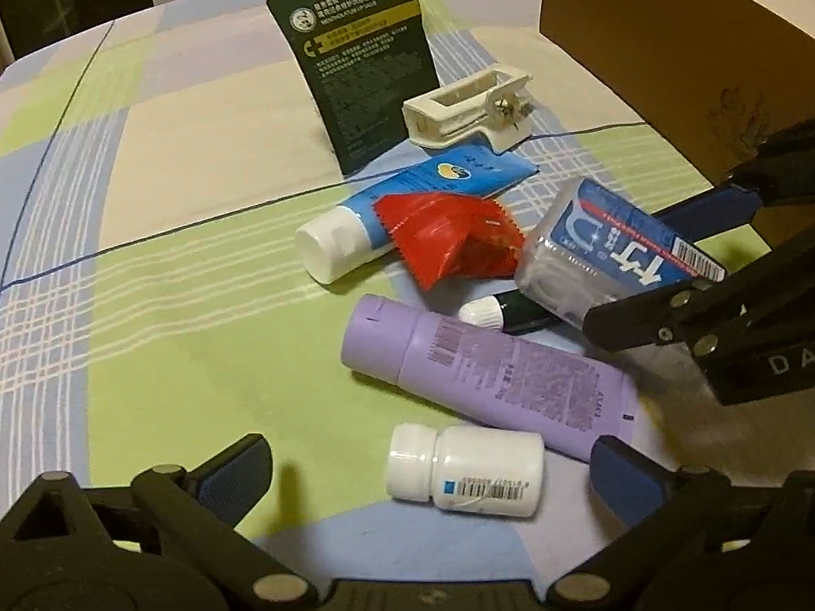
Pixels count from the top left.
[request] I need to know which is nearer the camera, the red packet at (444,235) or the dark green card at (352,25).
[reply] The red packet
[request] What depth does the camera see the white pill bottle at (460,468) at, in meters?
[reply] 0.147 meters
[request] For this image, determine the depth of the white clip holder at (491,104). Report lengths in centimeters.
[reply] 26.8 centimeters
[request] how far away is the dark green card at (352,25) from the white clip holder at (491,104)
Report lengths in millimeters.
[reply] 88 millimeters
